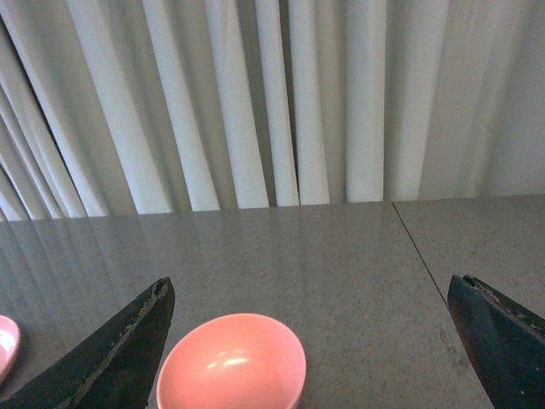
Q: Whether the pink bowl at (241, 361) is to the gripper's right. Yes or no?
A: No.
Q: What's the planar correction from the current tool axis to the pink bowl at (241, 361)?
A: Left: 4.3 centimetres / down: 25.9 centimetres.
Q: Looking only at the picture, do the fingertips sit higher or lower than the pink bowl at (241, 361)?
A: Higher.
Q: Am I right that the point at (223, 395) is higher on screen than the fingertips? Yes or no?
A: No.
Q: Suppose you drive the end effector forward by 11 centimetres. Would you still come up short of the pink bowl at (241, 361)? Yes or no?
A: Yes.
